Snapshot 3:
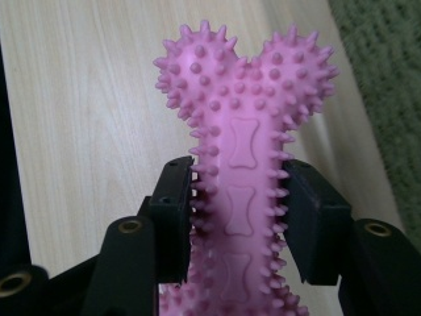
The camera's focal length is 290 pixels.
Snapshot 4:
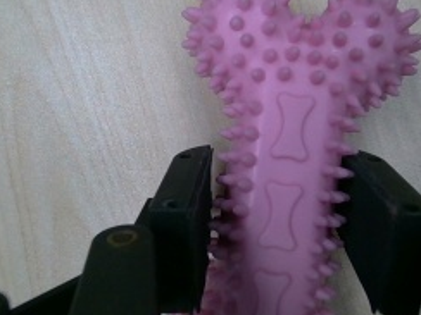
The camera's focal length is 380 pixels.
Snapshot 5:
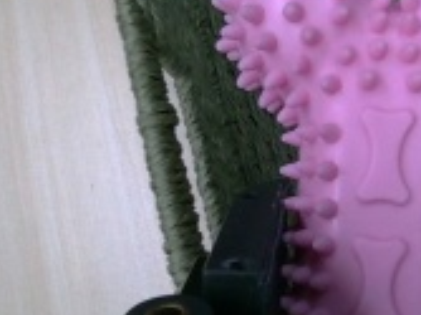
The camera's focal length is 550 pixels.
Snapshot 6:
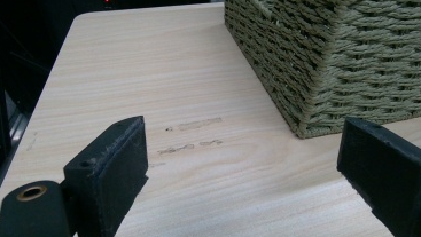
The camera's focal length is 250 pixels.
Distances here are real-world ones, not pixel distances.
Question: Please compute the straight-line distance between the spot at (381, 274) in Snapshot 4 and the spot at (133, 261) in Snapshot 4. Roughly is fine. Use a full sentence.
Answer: The spot at (381, 274) in Snapshot 4 and the spot at (133, 261) in Snapshot 4 are 5 cm apart.

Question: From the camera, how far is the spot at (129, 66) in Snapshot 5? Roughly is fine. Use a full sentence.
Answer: The spot at (129, 66) in Snapshot 5 sits 17 cm from the camera.

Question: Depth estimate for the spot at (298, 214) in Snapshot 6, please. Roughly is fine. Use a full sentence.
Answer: The camera is separated from the spot at (298, 214) in Snapshot 6 by 17 cm.

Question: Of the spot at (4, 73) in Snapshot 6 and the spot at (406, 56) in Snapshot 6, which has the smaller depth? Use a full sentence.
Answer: Looking at the spot at (4, 73) in Snapshot 6 and the spot at (406, 56) in Snapshot 6, what sits nearer the lens is the spot at (406, 56) in Snapshot 6.

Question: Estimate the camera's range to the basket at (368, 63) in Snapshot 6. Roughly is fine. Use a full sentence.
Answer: Seen from the camera, the basket at (368, 63) in Snapshot 6 lies at a depth of 17 cm.

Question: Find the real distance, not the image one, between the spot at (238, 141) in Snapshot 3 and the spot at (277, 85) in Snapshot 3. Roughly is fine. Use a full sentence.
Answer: The spot at (238, 141) in Snapshot 3 and the spot at (277, 85) in Snapshot 3 are 2 cm apart.

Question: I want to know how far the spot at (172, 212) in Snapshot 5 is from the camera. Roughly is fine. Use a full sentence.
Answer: From the lens, the spot at (172, 212) in Snapshot 5 is about 15 cm away.

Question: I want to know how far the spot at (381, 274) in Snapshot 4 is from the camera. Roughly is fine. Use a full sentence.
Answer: The distance from the camera to the spot at (381, 274) in Snapshot 4 comes out to 7 cm.

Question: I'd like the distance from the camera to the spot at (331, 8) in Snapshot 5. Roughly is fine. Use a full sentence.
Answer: The estimated depth of the spot at (331, 8) in Snapshot 5 from the camera is 8 cm.

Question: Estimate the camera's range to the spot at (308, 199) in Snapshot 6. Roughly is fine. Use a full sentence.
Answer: From where the picture was taken, the spot at (308, 199) in Snapshot 6 is about 18 cm away.

